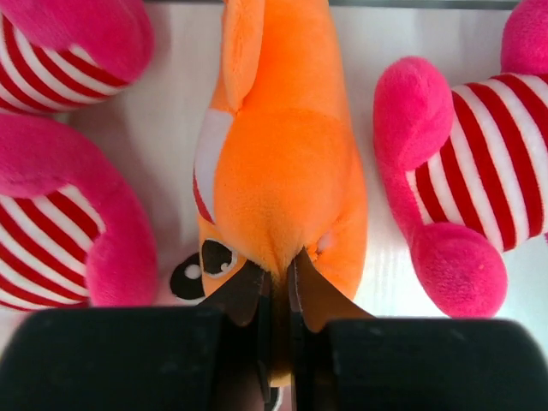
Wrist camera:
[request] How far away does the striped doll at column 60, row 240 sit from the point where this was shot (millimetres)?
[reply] Approximately 162 millimetres.
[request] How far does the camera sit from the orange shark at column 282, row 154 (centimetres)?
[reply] Approximately 12.4 centimetres.
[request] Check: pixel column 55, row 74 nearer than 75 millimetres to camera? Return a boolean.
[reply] False
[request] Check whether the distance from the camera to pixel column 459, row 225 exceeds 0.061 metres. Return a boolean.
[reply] True
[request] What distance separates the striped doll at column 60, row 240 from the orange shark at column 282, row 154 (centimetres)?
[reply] Approximately 12.0 centimetres.
